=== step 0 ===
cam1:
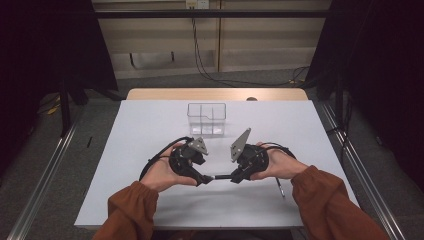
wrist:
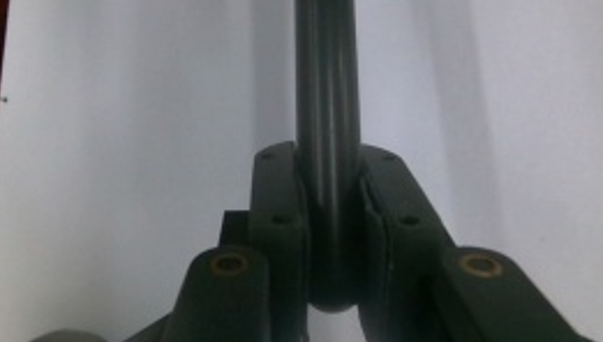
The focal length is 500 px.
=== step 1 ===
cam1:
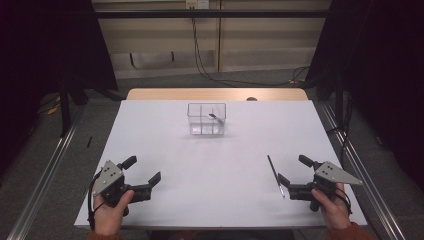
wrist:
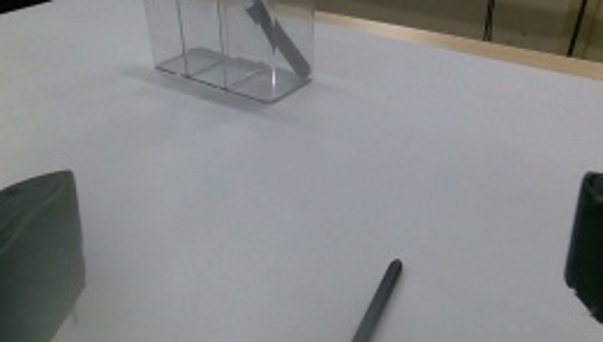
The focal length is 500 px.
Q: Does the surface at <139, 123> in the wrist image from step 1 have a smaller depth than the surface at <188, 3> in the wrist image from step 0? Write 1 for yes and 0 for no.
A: 0
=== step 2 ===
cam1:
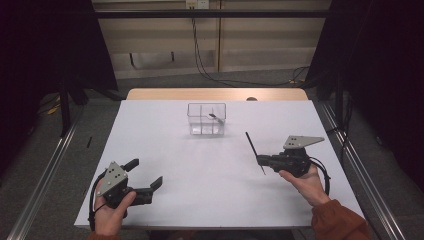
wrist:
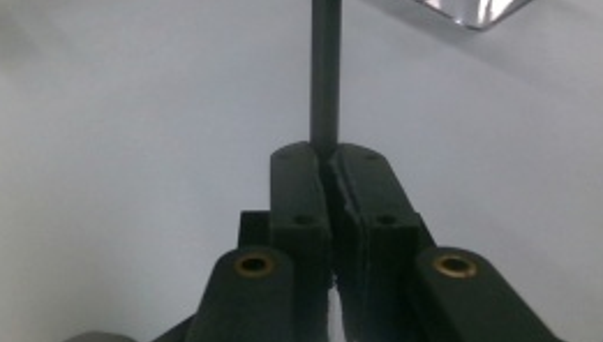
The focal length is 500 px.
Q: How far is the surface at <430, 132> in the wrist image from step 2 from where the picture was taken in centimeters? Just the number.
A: 23.2
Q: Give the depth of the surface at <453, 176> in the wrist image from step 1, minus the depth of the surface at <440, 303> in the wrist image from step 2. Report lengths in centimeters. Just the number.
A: 21.8
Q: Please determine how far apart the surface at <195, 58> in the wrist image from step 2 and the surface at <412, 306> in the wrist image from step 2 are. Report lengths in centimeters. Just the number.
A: 25.1
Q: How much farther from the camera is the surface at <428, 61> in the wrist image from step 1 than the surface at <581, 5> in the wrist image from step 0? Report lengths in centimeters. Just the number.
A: 26.0
